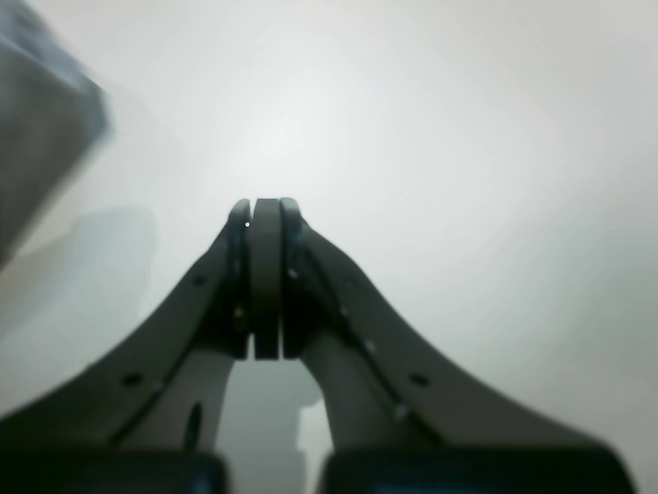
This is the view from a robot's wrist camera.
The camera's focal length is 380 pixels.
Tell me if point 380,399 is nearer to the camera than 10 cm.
yes
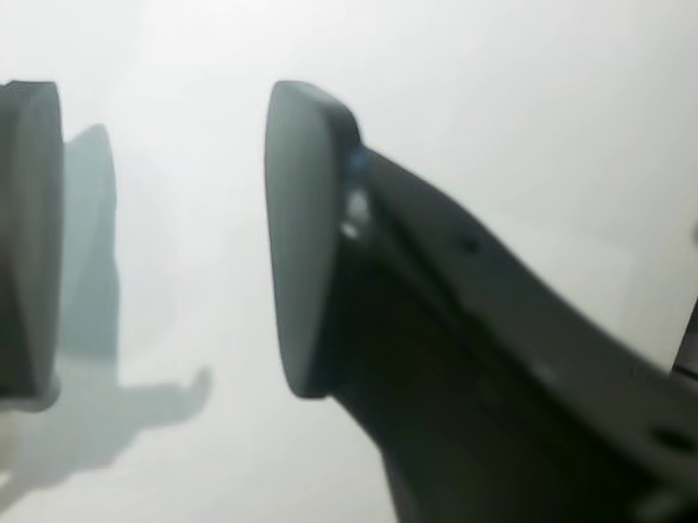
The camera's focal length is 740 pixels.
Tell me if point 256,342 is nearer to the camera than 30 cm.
yes
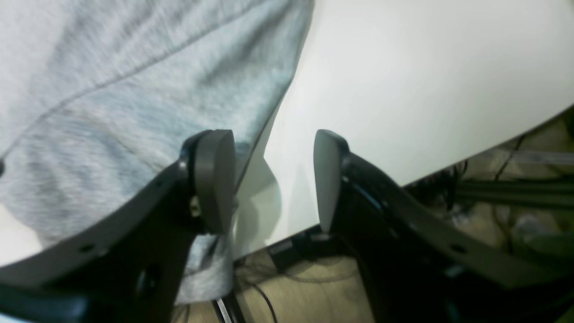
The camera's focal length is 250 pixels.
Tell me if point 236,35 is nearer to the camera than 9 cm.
no
